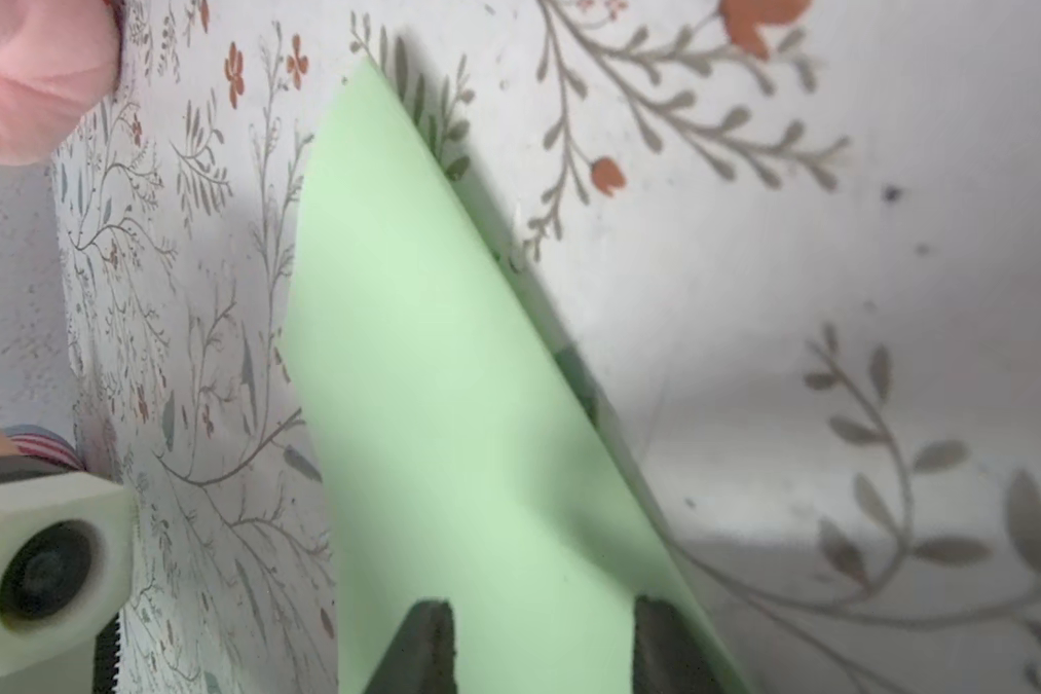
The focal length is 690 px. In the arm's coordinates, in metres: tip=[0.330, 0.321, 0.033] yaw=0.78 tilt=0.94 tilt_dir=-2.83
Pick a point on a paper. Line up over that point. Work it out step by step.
Paper: at (485, 512)
Where the gripper would land: (604, 606)
Error right in the image: about -0.029 m
Error up in the image: about 0.003 m
Image right, in the arm's axes = (cos(yaw), sin(yaw)) = (cos(0.78), sin(0.78)) = (0.711, 0.703)
Image up, in the arm's axes = (-sin(yaw), cos(yaw)) = (-0.703, 0.711)
Move = error right * image right + error up * image up = -0.029 * (0.711, 0.703) + 0.003 * (-0.703, 0.711) = (-0.023, -0.018) m
New position = tip + move = (0.330, 0.321) + (-0.023, -0.018) = (0.307, 0.303) m
Distance to move = sqrt((-0.023)^2 + (-0.018)^2) = 0.029 m
Lined up before moving (within 0.02 m)? 0.029 >= 0.02, so no
